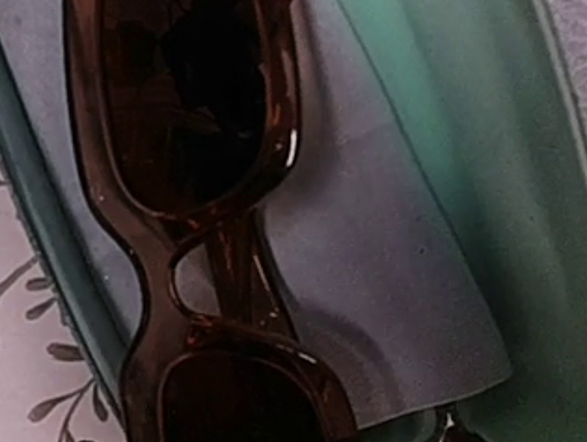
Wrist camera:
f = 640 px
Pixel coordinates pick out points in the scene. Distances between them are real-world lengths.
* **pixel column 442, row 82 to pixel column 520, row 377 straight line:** 6.3cm
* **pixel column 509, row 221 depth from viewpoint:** 11.3cm
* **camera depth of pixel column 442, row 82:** 11.5cm
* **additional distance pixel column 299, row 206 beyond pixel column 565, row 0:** 6.1cm
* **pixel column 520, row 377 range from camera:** 12.6cm
